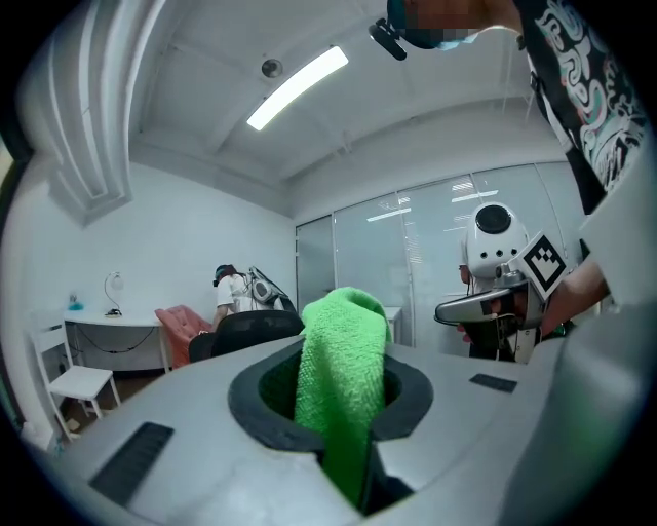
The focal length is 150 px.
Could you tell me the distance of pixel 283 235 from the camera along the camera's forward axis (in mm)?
2939

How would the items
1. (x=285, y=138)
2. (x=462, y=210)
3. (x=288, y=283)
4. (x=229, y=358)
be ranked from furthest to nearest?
(x=288, y=283) → (x=285, y=138) → (x=462, y=210) → (x=229, y=358)

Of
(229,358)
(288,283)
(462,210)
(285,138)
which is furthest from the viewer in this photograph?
(288,283)

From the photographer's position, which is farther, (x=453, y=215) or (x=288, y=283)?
(x=288, y=283)

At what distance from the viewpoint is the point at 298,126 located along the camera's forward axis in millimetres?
1889

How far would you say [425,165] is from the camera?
5.687ft

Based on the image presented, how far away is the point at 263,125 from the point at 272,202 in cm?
159.4

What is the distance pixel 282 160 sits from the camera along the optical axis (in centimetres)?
255.8

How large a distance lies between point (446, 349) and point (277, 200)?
3.655m

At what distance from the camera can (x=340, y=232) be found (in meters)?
2.543

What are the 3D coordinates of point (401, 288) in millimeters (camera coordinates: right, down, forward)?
(950, 336, 1899)

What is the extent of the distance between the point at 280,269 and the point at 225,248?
1049mm

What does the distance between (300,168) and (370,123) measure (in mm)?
1556

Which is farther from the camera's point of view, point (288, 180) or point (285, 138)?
point (288, 180)

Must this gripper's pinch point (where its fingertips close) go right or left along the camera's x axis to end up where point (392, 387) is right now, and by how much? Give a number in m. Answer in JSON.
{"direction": "right", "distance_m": 0.025}

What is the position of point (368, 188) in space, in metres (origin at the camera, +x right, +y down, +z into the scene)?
(0.605, -1.151, 2.239)

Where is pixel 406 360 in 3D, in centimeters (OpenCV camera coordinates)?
(4.0, 5.1, 6.9)

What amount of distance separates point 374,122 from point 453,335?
313.6 cm

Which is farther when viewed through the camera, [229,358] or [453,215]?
[453,215]

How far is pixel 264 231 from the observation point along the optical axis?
260.0 centimetres

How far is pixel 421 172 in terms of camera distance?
5.817ft

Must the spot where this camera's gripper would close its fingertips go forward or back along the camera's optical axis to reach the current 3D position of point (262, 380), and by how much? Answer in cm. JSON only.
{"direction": "back", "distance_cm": 4.9}

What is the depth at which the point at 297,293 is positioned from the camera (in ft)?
9.946

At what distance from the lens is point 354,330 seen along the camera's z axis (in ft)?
0.287

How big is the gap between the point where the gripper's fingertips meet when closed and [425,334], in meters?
2.085

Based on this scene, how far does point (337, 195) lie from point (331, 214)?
34.0 centimetres

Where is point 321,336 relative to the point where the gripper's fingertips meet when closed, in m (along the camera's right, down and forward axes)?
(-0.012, -0.009, -0.023)
